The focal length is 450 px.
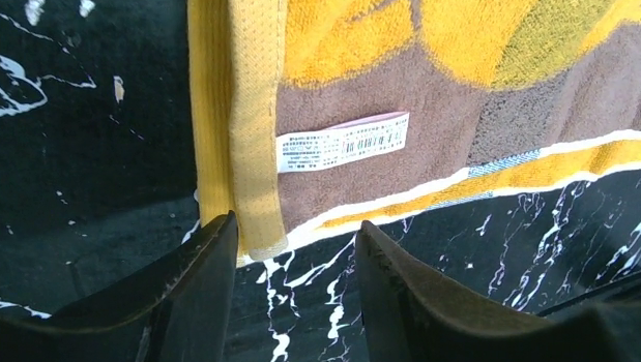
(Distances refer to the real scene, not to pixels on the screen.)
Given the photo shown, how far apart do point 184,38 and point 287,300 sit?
0.460ft

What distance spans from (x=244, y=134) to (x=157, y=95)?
2.9cm

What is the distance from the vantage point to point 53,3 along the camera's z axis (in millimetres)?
106

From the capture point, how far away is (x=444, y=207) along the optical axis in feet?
0.788

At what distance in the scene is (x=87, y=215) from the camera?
5.68 inches

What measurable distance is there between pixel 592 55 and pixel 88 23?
8.14 inches

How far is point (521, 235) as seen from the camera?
0.986 feet

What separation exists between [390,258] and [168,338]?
5.0 centimetres

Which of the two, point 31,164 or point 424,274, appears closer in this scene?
point 424,274

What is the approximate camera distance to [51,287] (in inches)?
6.04

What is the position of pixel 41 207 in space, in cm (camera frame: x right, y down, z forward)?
(-8.7, 0.8, 13.5)

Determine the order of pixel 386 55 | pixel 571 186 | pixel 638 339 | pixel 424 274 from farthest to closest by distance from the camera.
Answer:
pixel 571 186
pixel 386 55
pixel 424 274
pixel 638 339

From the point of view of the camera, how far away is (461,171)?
21.1cm

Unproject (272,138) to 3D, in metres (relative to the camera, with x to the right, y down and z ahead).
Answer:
(-0.016, -0.014, 0.144)

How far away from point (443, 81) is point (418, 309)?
0.122 metres

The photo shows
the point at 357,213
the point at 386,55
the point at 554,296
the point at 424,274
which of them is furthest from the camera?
the point at 554,296

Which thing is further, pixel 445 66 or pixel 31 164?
pixel 445 66

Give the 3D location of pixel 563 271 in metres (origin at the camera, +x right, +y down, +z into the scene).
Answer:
(0.198, 0.073, 0.374)

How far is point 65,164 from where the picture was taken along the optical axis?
0.131 metres

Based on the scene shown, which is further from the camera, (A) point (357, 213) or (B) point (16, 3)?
(A) point (357, 213)

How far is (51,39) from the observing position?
110 mm

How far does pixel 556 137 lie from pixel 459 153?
0.067 m

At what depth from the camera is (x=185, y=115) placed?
14.0 centimetres
